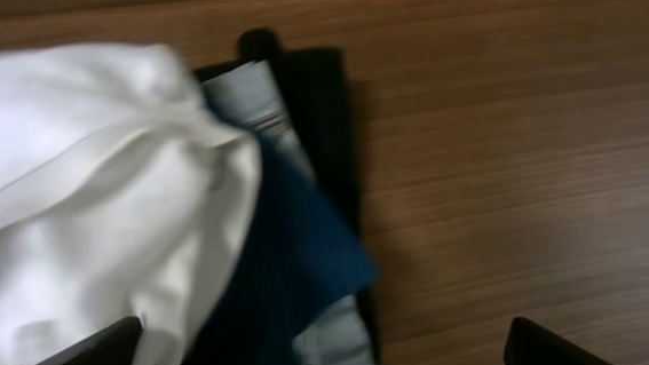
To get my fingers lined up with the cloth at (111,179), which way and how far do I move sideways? left by 67 millimeters
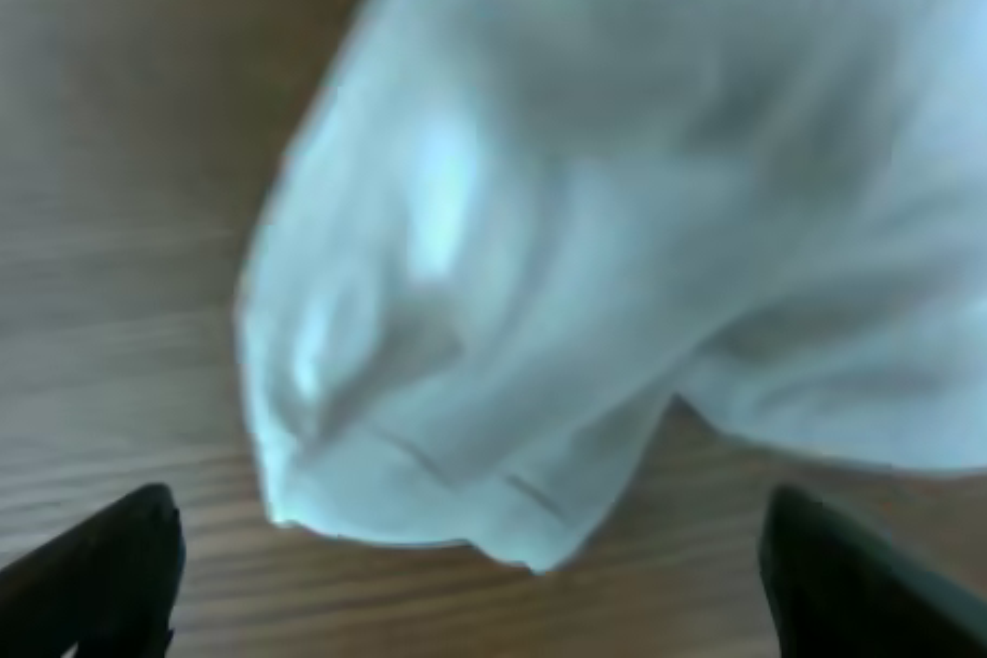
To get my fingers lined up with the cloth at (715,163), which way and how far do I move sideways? right by 57 millimeters
